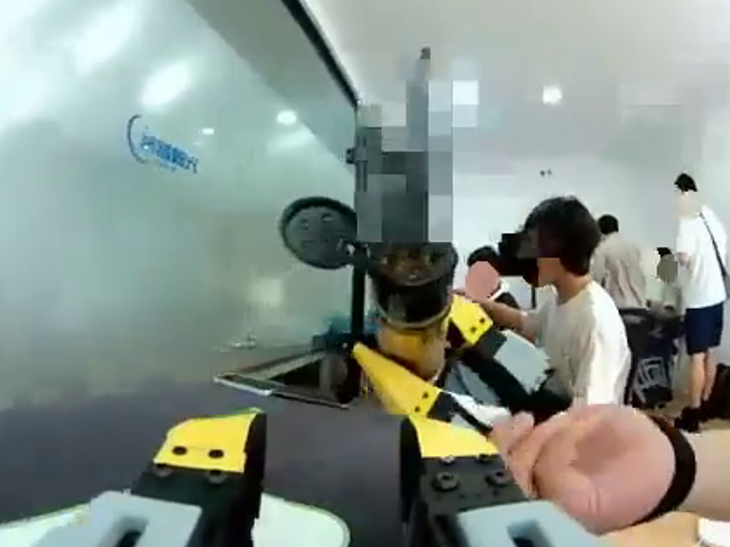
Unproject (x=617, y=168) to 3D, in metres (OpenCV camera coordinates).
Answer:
(2.424, -0.950, 2.778)

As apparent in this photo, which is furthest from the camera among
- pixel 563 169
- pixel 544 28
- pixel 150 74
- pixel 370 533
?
pixel 563 169

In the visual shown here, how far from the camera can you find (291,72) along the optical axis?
4.563 feet

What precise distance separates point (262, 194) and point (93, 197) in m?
0.688

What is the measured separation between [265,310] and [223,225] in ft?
1.215

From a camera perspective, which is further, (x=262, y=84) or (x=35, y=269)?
(x=262, y=84)

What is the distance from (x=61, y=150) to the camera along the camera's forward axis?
45.3 centimetres

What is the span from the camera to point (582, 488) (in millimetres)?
129

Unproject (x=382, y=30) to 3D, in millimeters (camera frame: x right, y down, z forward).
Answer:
(126, -1271, 1635)

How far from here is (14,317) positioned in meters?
0.380

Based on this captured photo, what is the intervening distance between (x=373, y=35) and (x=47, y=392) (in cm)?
203.7

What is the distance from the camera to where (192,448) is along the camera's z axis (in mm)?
77

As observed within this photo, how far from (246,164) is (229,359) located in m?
0.612

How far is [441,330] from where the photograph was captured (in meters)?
0.185

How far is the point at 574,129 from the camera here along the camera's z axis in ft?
7.864

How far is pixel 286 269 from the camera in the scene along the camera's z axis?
1.399 metres

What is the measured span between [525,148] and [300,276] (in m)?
2.356

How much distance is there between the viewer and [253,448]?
0.281 feet

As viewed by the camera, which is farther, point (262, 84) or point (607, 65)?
point (607, 65)

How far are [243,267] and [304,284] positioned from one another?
0.486 metres

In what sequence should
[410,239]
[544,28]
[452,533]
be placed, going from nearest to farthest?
1. [452,533]
2. [410,239]
3. [544,28]

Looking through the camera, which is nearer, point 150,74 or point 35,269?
point 35,269

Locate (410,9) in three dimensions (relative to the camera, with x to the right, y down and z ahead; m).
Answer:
(0.262, -1.285, 1.463)
